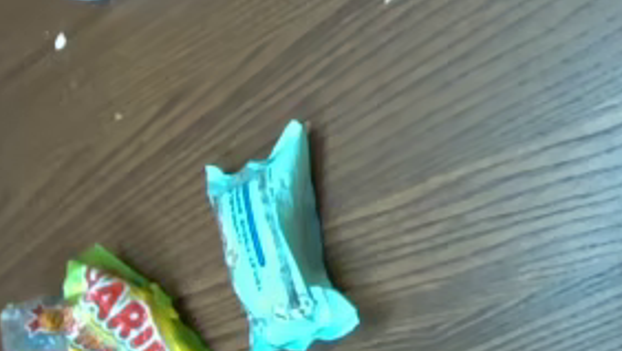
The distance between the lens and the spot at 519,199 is 14 inches.
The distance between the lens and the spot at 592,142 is 13 inches.
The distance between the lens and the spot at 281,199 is 15 inches.
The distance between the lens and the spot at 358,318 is 14 inches.
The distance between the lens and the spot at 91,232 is 20 inches.
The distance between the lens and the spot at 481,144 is 15 inches.
